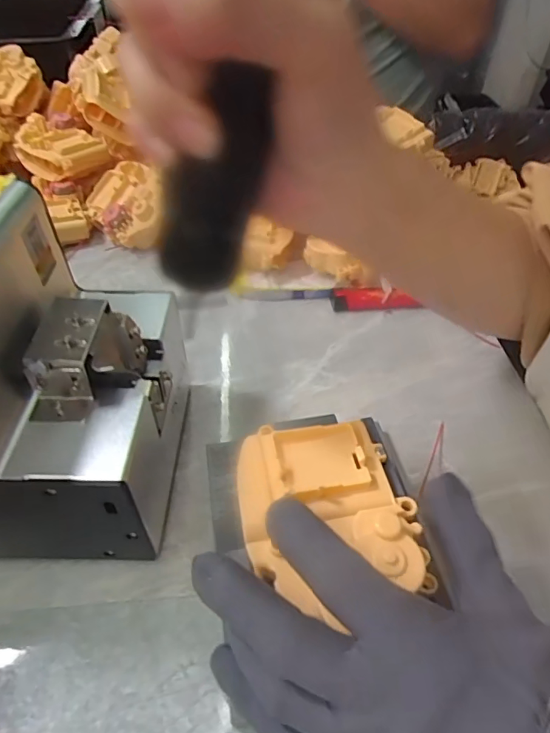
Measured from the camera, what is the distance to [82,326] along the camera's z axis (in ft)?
0.722

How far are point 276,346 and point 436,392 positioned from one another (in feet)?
0.393

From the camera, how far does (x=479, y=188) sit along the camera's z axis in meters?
0.928

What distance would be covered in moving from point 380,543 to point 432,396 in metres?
0.161

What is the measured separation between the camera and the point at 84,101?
450 mm

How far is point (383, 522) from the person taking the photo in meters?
0.195

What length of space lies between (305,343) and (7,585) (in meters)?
0.238

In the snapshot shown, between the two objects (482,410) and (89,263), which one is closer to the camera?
(482,410)

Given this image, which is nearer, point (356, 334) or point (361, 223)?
point (361, 223)

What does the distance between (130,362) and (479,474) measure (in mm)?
212

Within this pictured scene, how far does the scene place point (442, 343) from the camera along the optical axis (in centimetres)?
36.0

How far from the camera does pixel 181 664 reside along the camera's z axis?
0.713 feet

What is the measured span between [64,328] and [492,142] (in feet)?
3.135

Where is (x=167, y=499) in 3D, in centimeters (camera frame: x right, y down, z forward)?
(-6.2, 7.7, 27.6)

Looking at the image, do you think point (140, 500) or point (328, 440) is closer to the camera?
point (328, 440)

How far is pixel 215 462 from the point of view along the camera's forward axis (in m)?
0.279

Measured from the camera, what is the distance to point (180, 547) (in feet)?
0.838

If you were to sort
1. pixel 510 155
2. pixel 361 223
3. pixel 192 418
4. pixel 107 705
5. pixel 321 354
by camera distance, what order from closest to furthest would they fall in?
pixel 361 223, pixel 107 705, pixel 192 418, pixel 321 354, pixel 510 155

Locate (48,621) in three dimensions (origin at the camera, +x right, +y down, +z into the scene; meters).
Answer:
(-0.109, 0.124, 0.231)

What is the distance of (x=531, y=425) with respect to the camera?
1.006ft

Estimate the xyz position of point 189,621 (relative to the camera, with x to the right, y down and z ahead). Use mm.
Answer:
(-41, 123, 230)

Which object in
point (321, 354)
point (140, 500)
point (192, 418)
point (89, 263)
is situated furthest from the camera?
point (89, 263)

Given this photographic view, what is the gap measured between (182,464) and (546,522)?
21.2 centimetres
